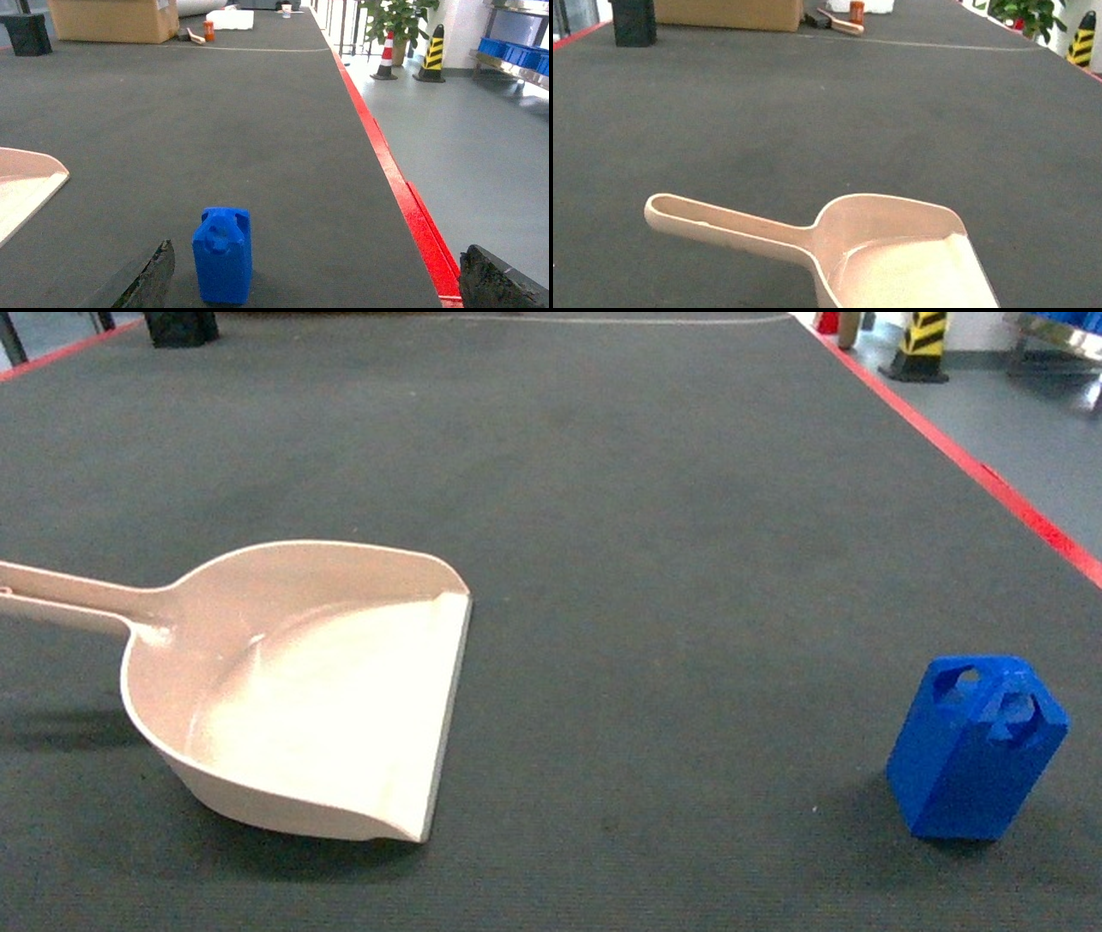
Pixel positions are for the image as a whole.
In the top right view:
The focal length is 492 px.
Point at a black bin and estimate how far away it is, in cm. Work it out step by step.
Pixel: (630, 14)
Endpoints: (612, 16), (654, 14)
Span in the image = √((654 − 612)² + (16 − 14)²) = 42 px
True span ≈ 9.8 cm
Depth = focal length × true span / span in the image = 492 × 9.8 / 42 = 114.8 cm
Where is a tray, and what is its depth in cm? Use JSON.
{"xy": [901, 298], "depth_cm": 41.5}
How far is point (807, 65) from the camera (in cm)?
116.8
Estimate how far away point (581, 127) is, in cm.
75.7
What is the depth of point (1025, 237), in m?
0.51
